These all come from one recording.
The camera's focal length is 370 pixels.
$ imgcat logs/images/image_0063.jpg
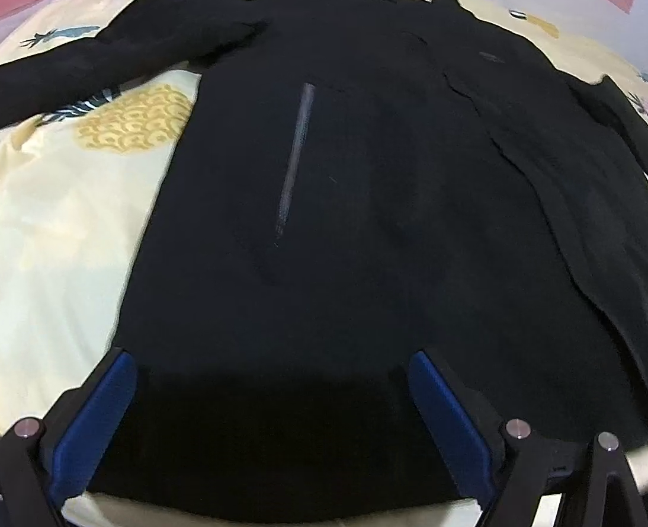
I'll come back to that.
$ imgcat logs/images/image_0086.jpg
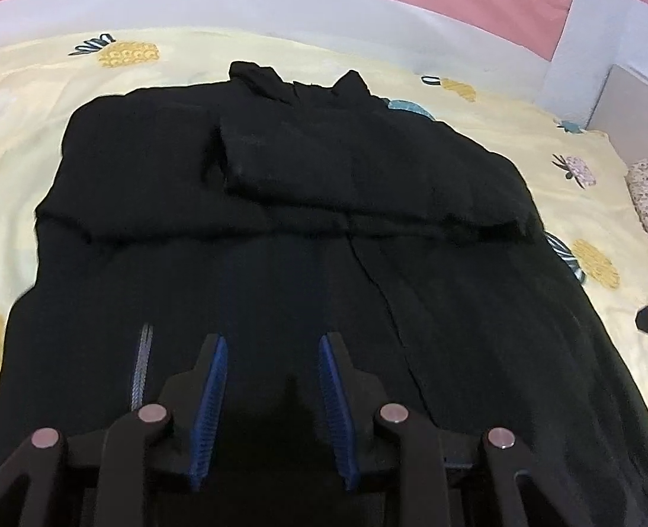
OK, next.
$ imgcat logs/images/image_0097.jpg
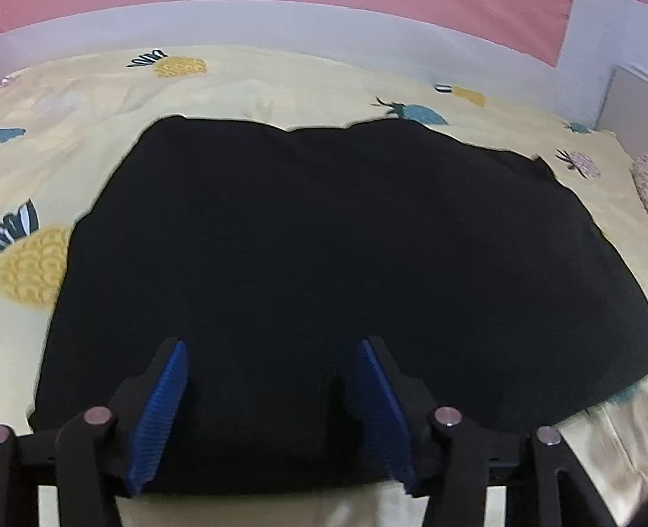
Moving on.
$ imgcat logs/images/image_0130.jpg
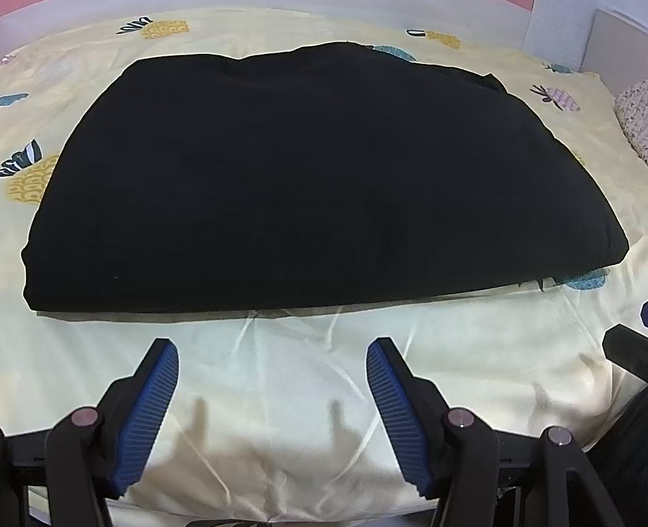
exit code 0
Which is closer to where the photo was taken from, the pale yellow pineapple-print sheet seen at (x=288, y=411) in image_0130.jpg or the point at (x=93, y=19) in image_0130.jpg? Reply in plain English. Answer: Looking at the pale yellow pineapple-print sheet seen at (x=288, y=411) in image_0130.jpg and the point at (x=93, y=19) in image_0130.jpg, the camera sits closer to the pale yellow pineapple-print sheet seen at (x=288, y=411) in image_0130.jpg.
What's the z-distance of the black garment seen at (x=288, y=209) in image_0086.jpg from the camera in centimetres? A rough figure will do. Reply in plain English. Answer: From where the picture was taken, the black garment seen at (x=288, y=209) in image_0086.jpg is about 26 cm away.
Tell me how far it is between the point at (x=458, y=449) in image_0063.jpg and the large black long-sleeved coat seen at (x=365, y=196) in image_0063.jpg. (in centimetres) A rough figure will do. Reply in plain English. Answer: The segment joining the point at (x=458, y=449) in image_0063.jpg and the large black long-sleeved coat seen at (x=365, y=196) in image_0063.jpg has a length of 14 cm.
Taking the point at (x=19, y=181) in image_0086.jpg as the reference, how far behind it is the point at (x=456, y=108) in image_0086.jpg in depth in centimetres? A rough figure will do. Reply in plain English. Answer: Compared with the point at (x=19, y=181) in image_0086.jpg, the point at (x=456, y=108) in image_0086.jpg is farther from the lens by 41 cm.
